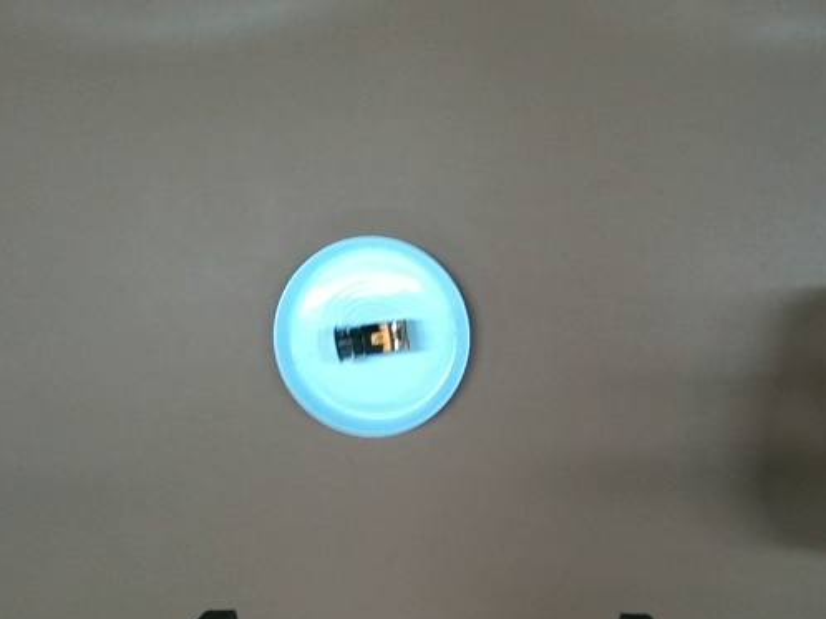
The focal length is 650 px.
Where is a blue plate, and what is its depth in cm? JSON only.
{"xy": [362, 281], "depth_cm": 60.4}
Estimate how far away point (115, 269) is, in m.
0.618
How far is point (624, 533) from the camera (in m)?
0.633
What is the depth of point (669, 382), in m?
0.612
